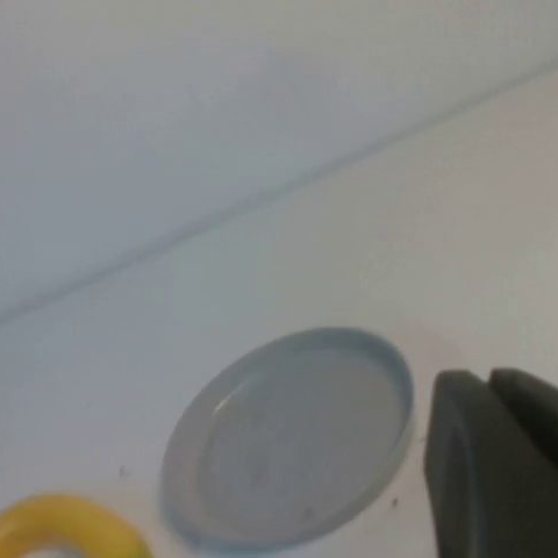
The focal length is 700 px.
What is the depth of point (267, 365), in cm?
54.3
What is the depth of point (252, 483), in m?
0.45
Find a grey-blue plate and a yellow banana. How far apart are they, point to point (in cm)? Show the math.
Grey-blue plate: pixel (287, 444), depth ~ 46.4 cm
Yellow banana: pixel (42, 522), depth ~ 49.7 cm
Difference in the image plane ~ 18.1 cm
Depth difference = 49.7 - 46.4 = 3.3 cm
Distance = sqrt(difference in the image plane**2 + depth difference**2) = sqrt(18.1**2 + 3.3**2) = 18.4 cm
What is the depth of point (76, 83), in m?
0.75
